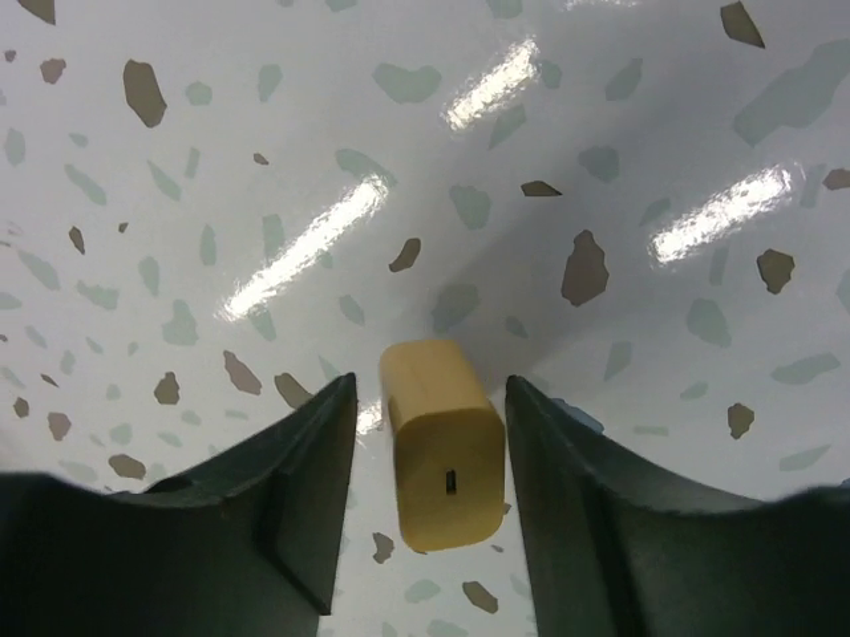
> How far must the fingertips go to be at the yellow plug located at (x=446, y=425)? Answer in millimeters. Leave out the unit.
28
